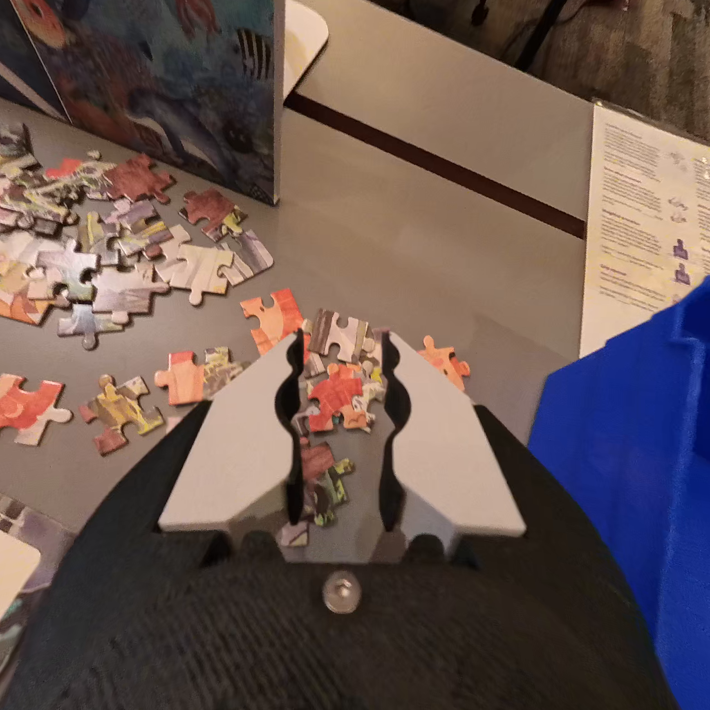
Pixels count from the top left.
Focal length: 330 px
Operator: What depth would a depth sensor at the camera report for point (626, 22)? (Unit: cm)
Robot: The distance between the lens and point (626, 22) is 183.1 cm.
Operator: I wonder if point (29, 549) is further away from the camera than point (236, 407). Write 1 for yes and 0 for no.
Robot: 1
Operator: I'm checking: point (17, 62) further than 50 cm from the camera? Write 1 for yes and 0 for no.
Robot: 0
